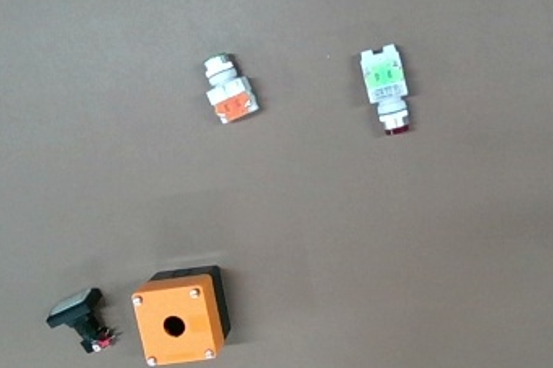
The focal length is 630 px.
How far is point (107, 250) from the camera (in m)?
0.668
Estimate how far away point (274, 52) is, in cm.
62.1
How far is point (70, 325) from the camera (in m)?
0.653
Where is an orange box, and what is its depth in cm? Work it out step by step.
Position in the image: (180, 307)
Edges: (173, 271), (189, 360)
Apparent size = sqrt((189 - 173)^2 + (360 - 271)^2) = 90 px
True size ≈ 9.1 cm
Distance from the camera = focal length * true size / apparent size = 630 * 9.1 / 90 = 63.7 cm
